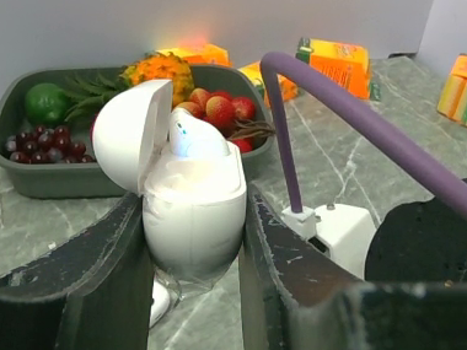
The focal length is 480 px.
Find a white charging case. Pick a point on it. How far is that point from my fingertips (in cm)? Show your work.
Where the fingertips would meet: at (201, 191), depth ≈ 14.9 cm
White charging case: at (161, 155), depth ≈ 12.7 cm
Ahead = object depth − fingertip depth = 12.7 − 14.9 = -2.2 cm
Right of the fingertips ≈ -1.0 cm
Down from the fingertips ≈ -1.2 cm
Total distance = √(ahead² + right² + down²) = √((-2.2)² + (-1.0)² + (-1.2)²) = 2.7 cm
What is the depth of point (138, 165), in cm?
10.6
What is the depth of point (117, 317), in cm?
8.3
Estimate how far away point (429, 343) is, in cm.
3.1
